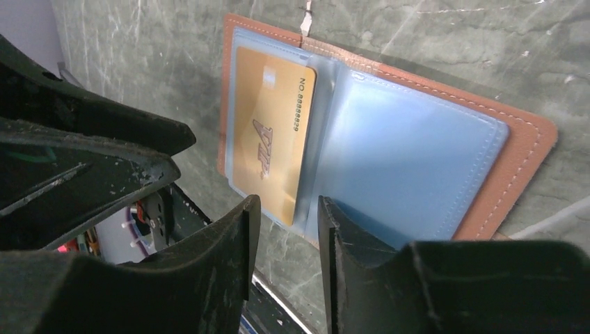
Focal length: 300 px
* **the point at x=86, y=190 camera range (centimeters):** 13.3
* **camera-to-point at x=556, y=123 distance (centimeters):** 8.5
* **camera-to-point at x=374, y=223 distance (centimeters):** 12.9
* **depth of the point at x=436, y=94 (centimeters):** 10.4
